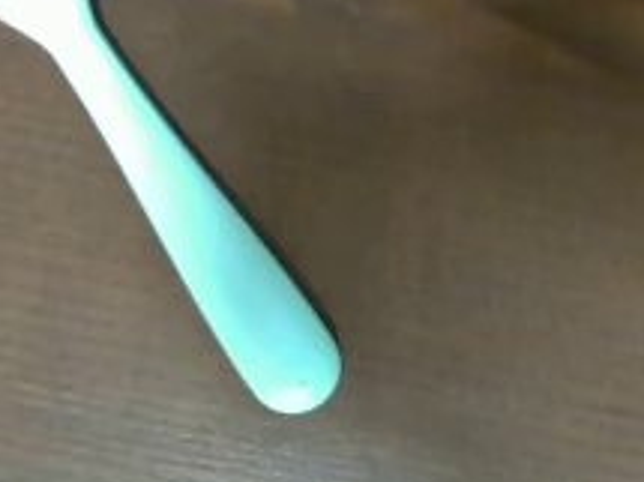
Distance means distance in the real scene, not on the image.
point column 378, row 220 → point column 247, row 154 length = 0.04 m
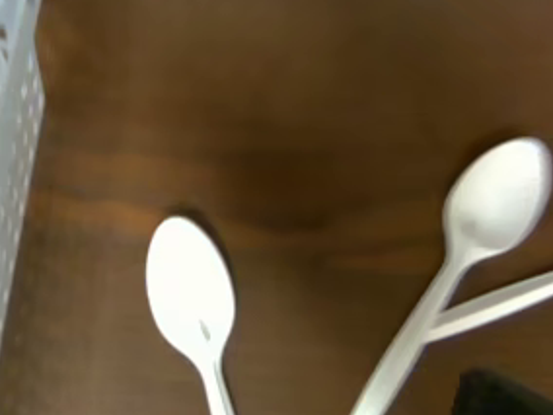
point column 402, row 100 → point column 94, row 339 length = 0.20 m
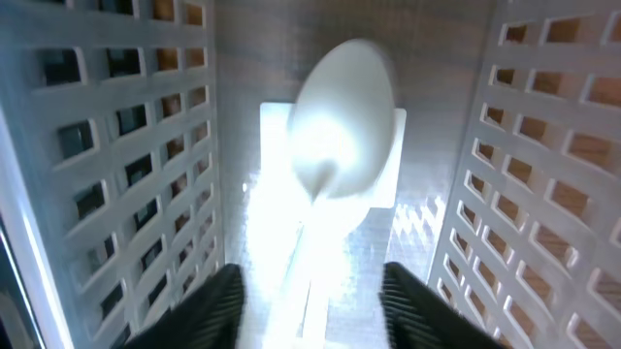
point column 568, row 228 → point column 405, row 131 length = 0.07 m
